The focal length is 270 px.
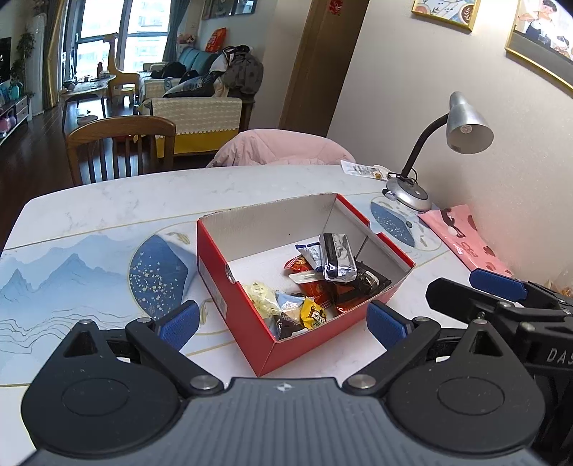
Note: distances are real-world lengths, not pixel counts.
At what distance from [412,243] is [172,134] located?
0.897m

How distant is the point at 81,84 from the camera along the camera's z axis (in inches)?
92.84

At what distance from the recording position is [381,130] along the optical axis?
1084 millimetres

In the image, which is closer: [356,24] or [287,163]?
[287,163]

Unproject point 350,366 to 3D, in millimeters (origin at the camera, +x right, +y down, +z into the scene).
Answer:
(100, 190, 361)

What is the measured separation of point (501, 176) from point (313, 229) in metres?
0.711

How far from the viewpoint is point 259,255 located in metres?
0.491

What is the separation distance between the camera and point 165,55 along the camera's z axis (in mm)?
3442

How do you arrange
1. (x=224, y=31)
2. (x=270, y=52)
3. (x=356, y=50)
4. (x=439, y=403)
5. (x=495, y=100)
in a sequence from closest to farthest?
1. (x=439, y=403)
2. (x=495, y=100)
3. (x=356, y=50)
4. (x=270, y=52)
5. (x=224, y=31)

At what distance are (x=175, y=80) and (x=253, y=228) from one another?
2.516 metres

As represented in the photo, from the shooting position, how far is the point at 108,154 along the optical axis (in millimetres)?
2036

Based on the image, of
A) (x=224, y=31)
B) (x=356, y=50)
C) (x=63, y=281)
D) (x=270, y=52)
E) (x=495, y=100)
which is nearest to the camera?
(x=63, y=281)

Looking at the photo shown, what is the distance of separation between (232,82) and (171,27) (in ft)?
9.968

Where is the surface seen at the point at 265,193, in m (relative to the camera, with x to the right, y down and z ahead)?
(-0.044, -0.113, 0.658)

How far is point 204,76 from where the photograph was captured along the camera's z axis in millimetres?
1961

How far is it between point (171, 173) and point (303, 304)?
48.1 cm

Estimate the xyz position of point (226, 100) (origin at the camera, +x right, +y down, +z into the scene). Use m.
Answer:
(-0.433, -1.053, 1.818)

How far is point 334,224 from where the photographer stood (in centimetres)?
54.1

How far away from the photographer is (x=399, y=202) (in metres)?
0.811

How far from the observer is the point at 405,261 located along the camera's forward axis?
41.3 cm

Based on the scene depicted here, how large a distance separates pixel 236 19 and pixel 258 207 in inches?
112.59

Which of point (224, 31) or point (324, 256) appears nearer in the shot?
point (324, 256)

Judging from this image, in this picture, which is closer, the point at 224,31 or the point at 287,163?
the point at 287,163
